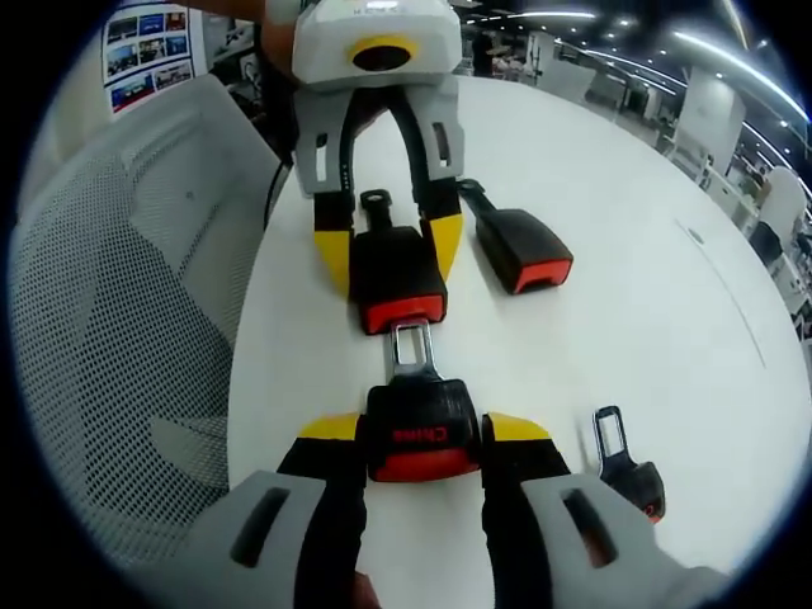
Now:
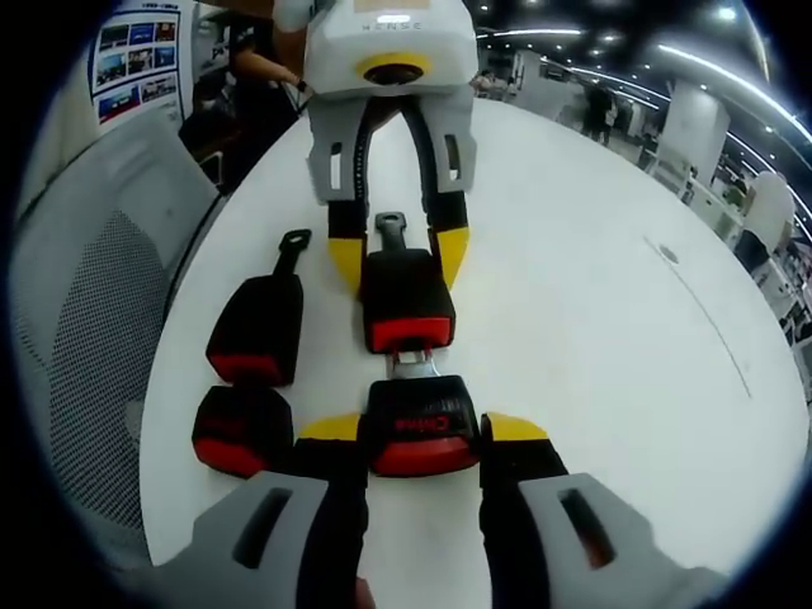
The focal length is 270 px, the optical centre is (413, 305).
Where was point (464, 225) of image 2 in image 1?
moved
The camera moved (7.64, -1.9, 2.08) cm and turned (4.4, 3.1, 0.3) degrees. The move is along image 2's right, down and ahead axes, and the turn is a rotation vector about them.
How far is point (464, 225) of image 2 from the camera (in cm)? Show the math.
Match in image 1: it moved, so can't triangulate
Depth by eye: about 15.9 cm
